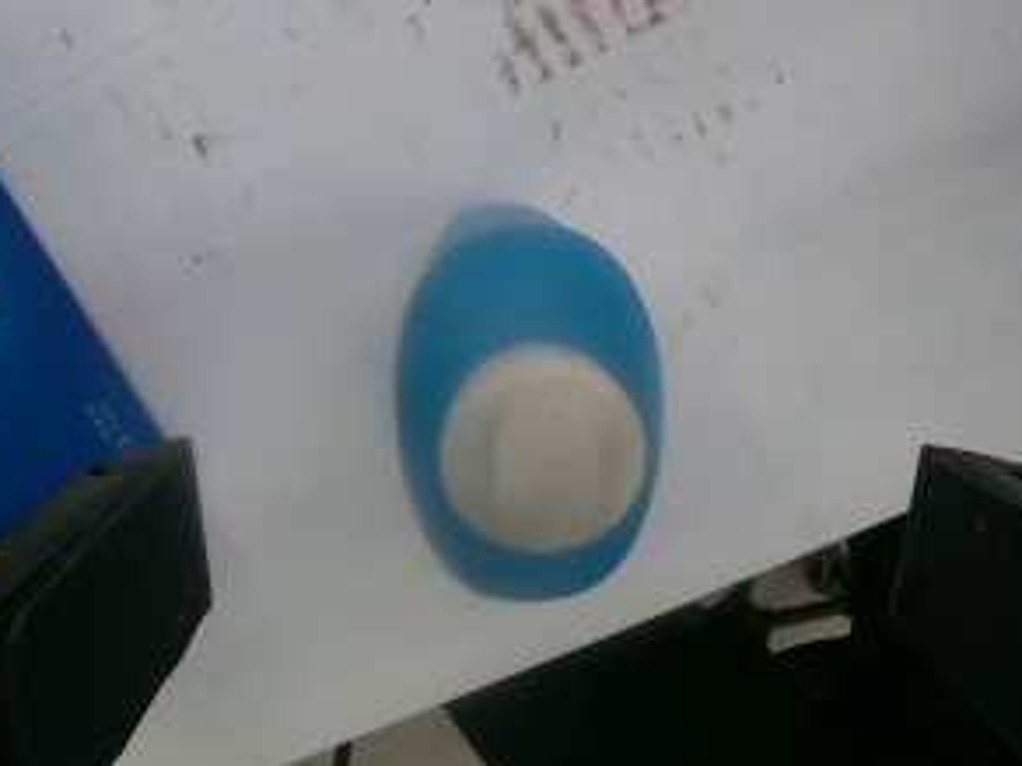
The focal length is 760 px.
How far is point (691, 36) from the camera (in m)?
0.261
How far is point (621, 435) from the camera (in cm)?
11.4
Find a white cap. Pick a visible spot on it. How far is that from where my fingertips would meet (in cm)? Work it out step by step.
Where the fingertips would meet: at (537, 472), depth: about 11.4 cm
White cap: at (540, 431), depth: about 11.2 cm
Ahead = object depth - fingertip depth = 11.2 - 11.4 = -0.2 cm
Right of the fingertips: about 0.0 cm
Down from the fingertips: about -0.6 cm
Distance = sqrt(ahead^2 + right^2 + down^2) = sqrt((-0.2)^2 + 0.0^2 + (-0.6)^2) = 0.6 cm
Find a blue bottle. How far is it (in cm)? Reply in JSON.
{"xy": [526, 369], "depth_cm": 11.6}
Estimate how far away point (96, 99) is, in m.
0.266
